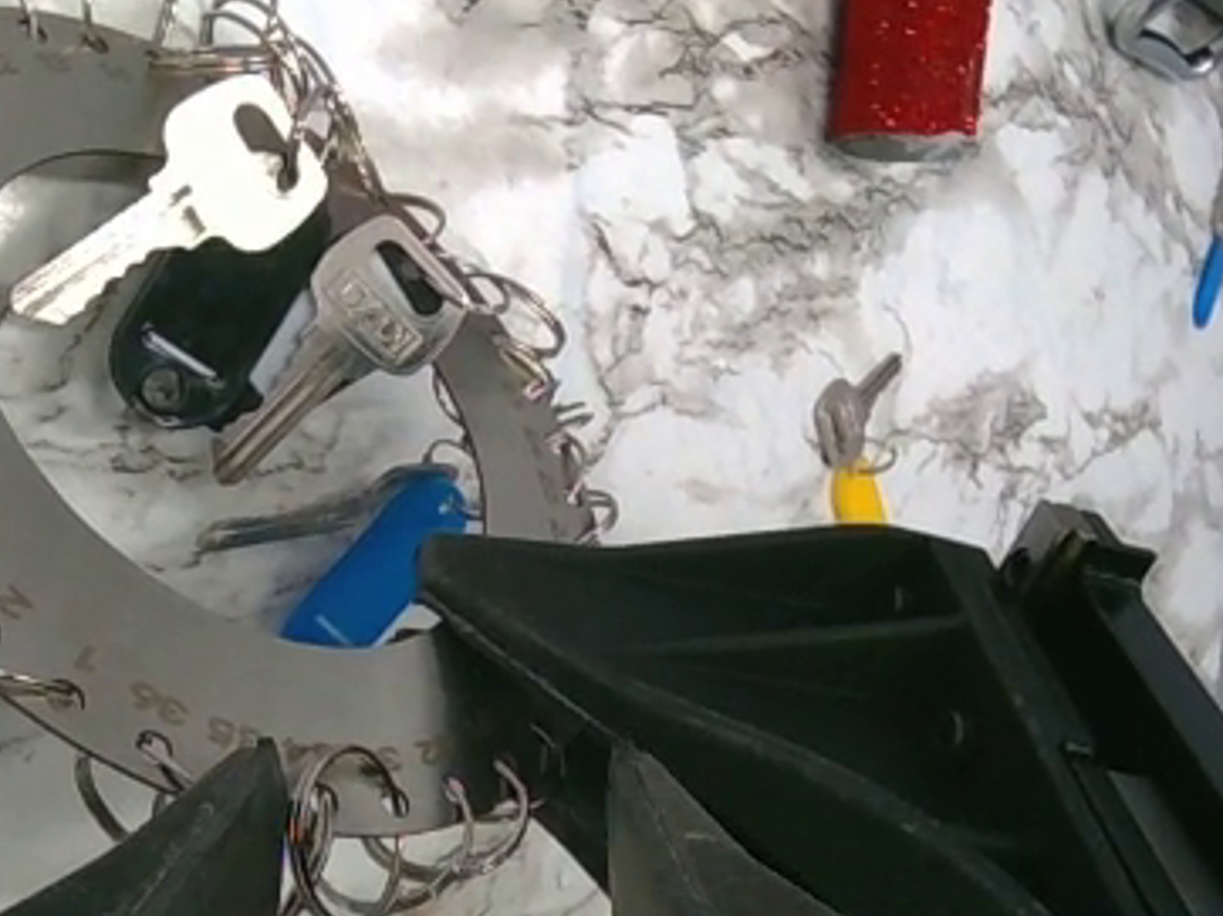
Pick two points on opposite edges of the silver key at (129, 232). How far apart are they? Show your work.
True size ≈ 5.1 cm
Endpoints: (13, 302), (288, 137)
Apparent size = √((288 - 13)² + (302 - 137)²) = 321 px
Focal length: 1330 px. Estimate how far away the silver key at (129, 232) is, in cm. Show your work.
Distance from the camera = focal length × true size / apparent size = 1330 × 5.1 / 321 = 21.1 cm
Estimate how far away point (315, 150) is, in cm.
21.8
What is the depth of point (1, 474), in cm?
15.5
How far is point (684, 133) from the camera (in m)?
0.331
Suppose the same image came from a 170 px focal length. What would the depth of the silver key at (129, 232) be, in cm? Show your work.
Distance from the camera = focal length × true size / apparent size = 170 × 5.1 / 321 = 2.7 cm
